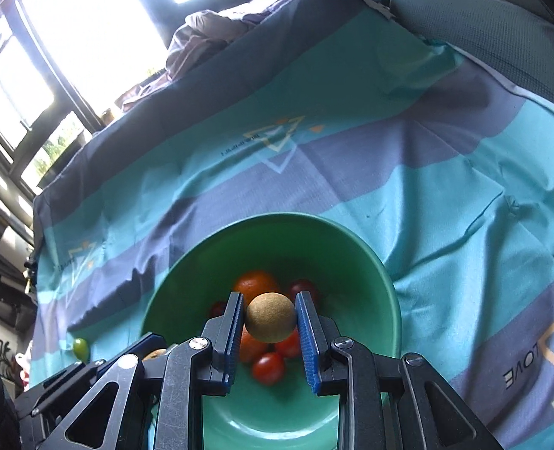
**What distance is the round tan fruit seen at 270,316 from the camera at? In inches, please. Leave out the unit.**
4.1

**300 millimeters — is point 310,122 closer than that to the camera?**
No

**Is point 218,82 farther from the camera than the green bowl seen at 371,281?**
Yes

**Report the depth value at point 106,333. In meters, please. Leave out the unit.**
0.288

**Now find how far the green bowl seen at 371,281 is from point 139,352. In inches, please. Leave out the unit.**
6.1

